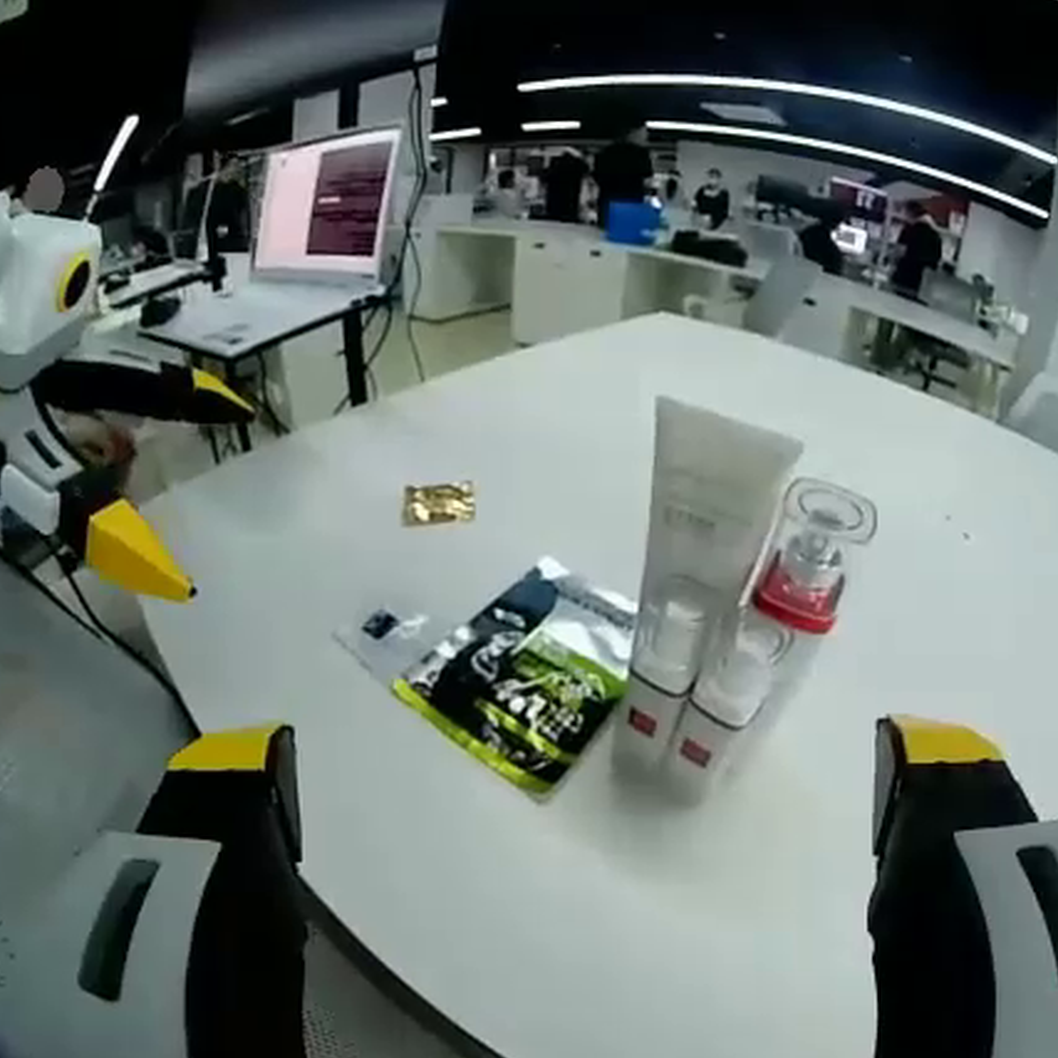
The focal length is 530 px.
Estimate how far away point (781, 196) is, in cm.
435.0
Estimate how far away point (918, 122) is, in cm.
322.8
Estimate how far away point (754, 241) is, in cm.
300.2
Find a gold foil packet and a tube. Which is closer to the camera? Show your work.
Gold foil packet: pixel (437, 501), depth ≈ 46.7 cm
Tube: pixel (724, 469), depth ≈ 20.1 cm
Compare the depths: 20.1 < 46.7
Closer: tube
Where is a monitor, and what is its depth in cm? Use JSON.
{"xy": [328, 187], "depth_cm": 61.4}
